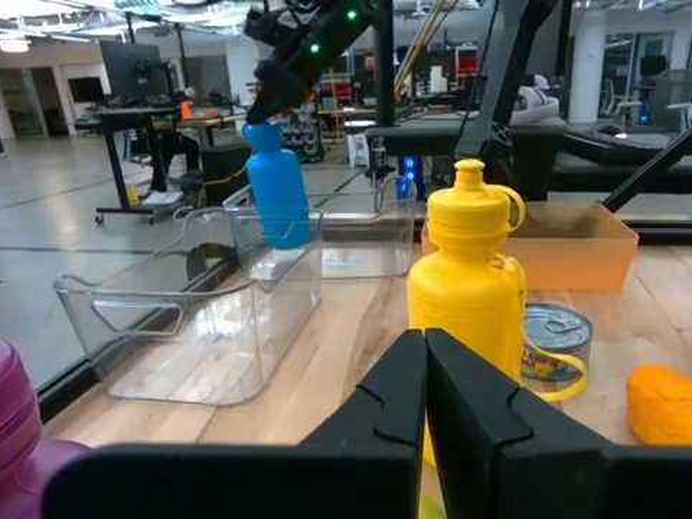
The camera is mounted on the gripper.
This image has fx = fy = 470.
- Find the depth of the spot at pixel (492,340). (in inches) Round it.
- The spot at pixel (492,340) sits about 10 in away.
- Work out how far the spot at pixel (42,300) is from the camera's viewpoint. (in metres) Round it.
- It's 2.93 m away.
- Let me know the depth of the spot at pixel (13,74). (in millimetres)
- Close to 5567 mm.
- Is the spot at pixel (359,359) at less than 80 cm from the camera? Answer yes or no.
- Yes
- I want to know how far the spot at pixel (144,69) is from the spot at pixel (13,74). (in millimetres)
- I get 2537 mm.
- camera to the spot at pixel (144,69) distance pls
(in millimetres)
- Roughly 4125 mm from the viewpoint.
